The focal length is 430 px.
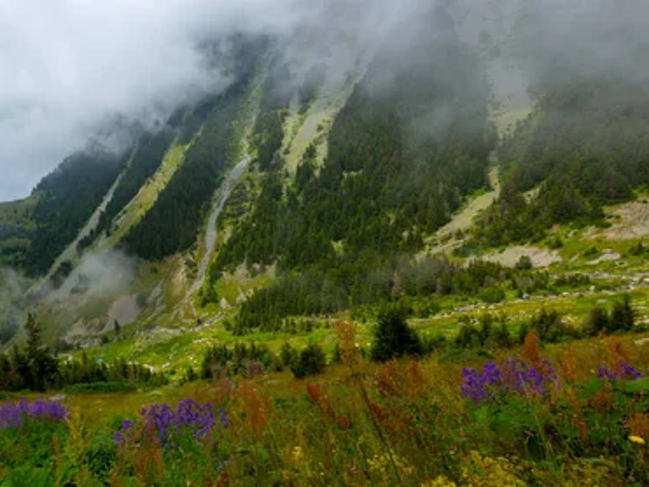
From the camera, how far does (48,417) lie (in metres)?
8.24

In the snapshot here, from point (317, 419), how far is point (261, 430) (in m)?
1.27

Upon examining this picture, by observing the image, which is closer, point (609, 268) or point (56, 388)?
point (56, 388)

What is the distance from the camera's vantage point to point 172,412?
637 cm

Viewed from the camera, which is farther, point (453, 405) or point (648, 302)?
point (648, 302)

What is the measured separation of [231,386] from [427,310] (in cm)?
5338

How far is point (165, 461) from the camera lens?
476cm

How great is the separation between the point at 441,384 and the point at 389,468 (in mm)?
1076

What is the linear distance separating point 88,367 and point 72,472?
50805 mm

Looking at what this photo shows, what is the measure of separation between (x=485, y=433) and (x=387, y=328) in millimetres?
20678

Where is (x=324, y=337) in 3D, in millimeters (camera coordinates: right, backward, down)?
(92, -58597, 12810)

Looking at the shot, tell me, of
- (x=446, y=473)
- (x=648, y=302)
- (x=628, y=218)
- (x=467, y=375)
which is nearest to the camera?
(x=446, y=473)

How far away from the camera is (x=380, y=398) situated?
11.5 feet

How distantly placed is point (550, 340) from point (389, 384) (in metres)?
24.1

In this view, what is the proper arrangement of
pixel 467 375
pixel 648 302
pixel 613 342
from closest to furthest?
1. pixel 613 342
2. pixel 467 375
3. pixel 648 302

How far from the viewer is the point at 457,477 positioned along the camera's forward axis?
2345 mm

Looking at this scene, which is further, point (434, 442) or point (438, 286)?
point (438, 286)

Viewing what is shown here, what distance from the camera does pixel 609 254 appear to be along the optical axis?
207 feet

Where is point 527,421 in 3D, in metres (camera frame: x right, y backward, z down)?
(1.31, -2.74, 1.15)

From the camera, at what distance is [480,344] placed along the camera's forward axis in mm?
23843

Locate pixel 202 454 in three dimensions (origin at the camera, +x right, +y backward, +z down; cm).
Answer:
(-130, -460, 225)

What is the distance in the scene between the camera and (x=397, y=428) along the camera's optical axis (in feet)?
8.71

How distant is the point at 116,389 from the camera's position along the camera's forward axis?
3433 centimetres
